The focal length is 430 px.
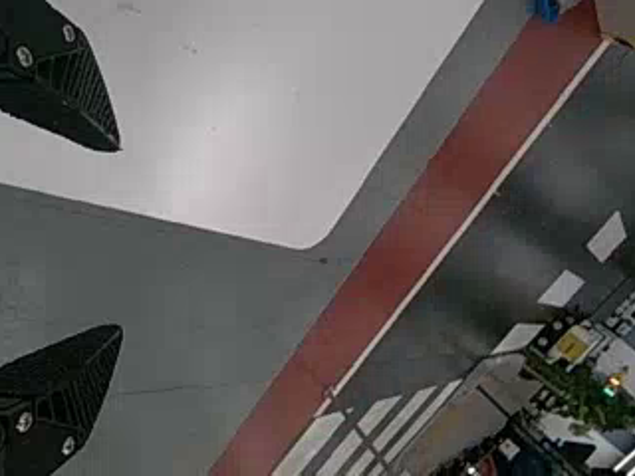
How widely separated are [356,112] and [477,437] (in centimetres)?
1108.8

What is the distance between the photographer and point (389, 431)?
5094 millimetres

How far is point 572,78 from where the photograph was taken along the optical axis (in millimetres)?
2611

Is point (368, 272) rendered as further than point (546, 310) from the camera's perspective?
No

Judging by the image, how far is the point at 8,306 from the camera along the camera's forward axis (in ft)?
3.80

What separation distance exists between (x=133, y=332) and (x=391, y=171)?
50.52 inches

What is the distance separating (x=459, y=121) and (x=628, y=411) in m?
8.38

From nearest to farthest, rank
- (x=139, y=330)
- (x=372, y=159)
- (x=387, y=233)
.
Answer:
1. (x=372, y=159)
2. (x=139, y=330)
3. (x=387, y=233)

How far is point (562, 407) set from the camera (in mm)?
7675

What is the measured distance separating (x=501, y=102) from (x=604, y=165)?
8.243 ft

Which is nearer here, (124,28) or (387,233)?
(124,28)

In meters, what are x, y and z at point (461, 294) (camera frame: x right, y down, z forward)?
(1.207, 0.479, 3.758)

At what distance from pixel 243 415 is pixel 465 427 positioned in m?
6.79

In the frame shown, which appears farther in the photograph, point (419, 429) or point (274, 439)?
point (419, 429)

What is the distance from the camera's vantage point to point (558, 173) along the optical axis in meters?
3.46

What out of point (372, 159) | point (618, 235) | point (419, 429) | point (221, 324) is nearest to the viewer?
point (372, 159)

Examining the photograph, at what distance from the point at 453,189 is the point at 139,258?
178.1 cm

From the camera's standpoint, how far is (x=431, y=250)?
2803mm

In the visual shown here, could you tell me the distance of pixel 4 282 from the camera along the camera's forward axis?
1109 mm

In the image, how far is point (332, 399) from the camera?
10.469ft

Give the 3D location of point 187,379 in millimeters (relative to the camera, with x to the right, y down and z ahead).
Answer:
(-597, 649, 1926)

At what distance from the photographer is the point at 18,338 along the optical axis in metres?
1.23

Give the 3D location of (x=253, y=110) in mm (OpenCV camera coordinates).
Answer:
(-55, -107, 358)
